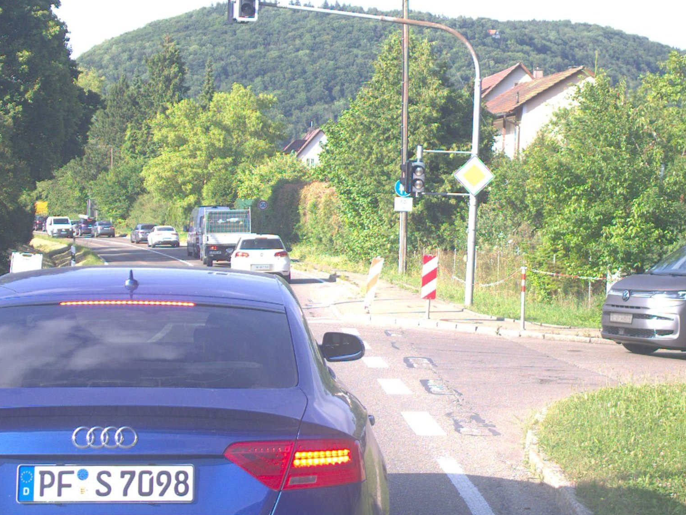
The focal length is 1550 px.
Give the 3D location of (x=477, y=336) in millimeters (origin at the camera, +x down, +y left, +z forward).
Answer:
(1258, -2162, 24851)

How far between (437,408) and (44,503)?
9.45m

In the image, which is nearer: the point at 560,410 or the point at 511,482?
the point at 511,482

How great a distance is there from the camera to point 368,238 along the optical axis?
196 ft

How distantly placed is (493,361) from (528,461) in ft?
29.5

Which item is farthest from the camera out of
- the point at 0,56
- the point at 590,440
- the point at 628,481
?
the point at 0,56

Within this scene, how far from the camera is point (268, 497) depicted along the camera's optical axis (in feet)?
14.2

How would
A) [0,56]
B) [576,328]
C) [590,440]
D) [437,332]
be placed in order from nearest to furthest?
[590,440] → [437,332] → [576,328] → [0,56]

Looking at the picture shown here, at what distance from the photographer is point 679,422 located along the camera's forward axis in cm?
1217

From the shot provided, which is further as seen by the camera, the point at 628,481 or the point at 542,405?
the point at 542,405

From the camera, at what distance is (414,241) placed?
54497 millimetres

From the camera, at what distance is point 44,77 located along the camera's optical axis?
7421 cm

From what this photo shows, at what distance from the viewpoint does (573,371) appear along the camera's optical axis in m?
19.0

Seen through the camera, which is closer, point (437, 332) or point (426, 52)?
point (437, 332)

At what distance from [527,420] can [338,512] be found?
8.72 m

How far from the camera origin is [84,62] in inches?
2853

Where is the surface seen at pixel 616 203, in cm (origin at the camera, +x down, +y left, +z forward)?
(-96, -492, 2791)

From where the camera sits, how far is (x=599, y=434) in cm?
1104

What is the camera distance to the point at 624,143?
28.2 metres

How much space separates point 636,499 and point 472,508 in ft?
3.01

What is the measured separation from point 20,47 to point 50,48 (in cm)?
156

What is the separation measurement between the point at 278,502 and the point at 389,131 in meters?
49.5

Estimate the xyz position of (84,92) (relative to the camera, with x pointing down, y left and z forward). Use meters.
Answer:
(-7.74, 12.24, 73.47)
